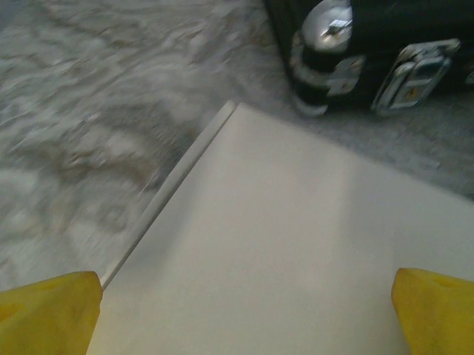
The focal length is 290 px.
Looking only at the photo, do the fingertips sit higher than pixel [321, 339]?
Yes.
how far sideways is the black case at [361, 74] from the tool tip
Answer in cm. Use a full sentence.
Lining my fingers up with the black case at [361, 74] takes a sideways move of 5.4cm to the right.
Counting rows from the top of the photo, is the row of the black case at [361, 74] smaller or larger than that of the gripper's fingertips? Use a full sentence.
The row number is smaller for the black case at [361, 74].
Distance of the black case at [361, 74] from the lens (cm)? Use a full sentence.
Along the camera's viewing axis, the black case at [361, 74] is 13.5cm out.
